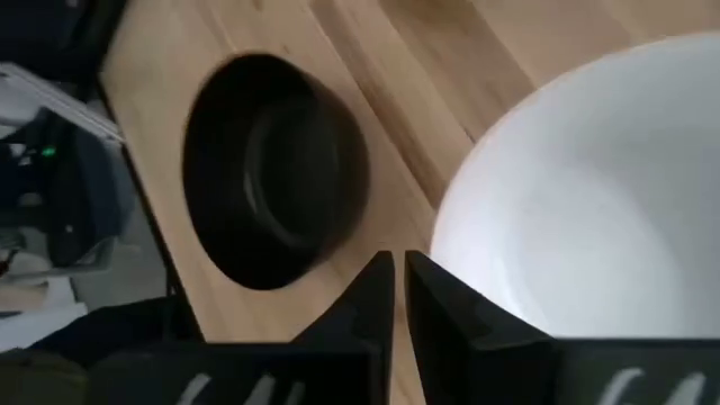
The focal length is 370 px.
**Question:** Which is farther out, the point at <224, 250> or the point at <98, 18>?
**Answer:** the point at <98, 18>

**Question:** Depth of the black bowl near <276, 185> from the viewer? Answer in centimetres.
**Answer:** about 32.1 cm

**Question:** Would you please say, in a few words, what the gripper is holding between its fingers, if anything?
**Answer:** Nothing at all

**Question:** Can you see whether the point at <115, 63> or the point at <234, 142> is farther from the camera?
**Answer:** the point at <115, 63>

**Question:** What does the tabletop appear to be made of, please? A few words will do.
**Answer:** Light brown wood

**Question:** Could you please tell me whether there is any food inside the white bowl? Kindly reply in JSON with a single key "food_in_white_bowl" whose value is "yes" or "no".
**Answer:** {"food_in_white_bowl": "no"}

